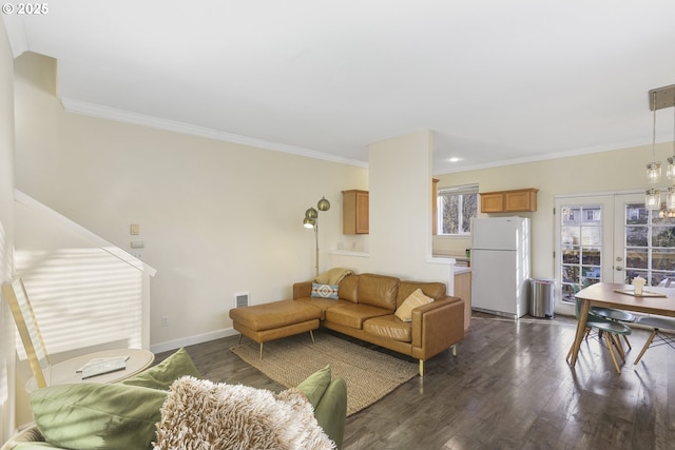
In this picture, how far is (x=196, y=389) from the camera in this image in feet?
3.08

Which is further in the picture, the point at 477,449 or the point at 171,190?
the point at 171,190

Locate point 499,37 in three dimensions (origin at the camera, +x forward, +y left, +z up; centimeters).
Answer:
(209, -109, 126)

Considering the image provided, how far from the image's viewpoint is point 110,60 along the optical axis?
2418 millimetres

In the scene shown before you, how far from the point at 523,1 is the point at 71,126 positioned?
13.4 ft

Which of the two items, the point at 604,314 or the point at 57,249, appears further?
the point at 604,314

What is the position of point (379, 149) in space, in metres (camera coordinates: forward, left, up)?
(4.61, -0.62, 1.13)

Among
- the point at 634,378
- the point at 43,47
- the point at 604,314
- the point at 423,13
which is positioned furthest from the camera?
the point at 604,314

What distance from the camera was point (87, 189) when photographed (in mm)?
3273

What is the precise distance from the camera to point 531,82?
8.97 ft

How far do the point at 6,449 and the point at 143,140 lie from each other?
11.0ft

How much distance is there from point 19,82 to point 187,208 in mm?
1885

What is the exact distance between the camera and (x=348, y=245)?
5.78 m

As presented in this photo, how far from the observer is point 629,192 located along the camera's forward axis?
181 inches

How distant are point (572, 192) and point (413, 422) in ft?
15.5

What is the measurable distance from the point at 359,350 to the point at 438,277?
133 cm

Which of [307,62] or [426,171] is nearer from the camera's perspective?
[307,62]

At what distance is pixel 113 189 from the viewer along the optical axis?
135 inches

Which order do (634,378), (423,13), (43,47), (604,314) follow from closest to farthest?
(423,13) → (43,47) → (634,378) → (604,314)

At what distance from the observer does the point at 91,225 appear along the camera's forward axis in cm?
329

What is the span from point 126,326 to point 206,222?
63.7 inches

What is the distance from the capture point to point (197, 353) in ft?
12.0

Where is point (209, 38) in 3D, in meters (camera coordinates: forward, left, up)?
(2.12, 0.88, 1.28)
